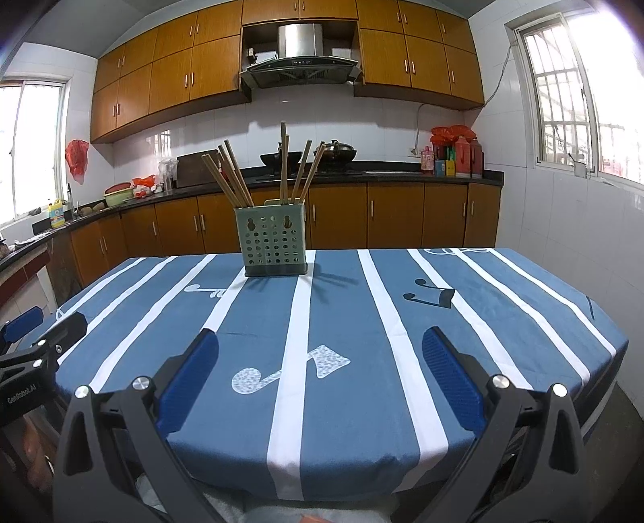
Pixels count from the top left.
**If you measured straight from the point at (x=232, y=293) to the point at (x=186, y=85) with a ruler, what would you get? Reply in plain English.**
Measured in 3D, the distance from the point at (x=232, y=293) to the point at (x=186, y=85) is 1.92 meters.

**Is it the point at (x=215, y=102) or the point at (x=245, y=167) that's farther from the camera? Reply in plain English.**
Seen from the camera, of the point at (x=215, y=102) and the point at (x=245, y=167) the further one is the point at (x=245, y=167).

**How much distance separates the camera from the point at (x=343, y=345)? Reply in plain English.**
The distance between the lens and the point at (x=343, y=345) is 0.30 meters.

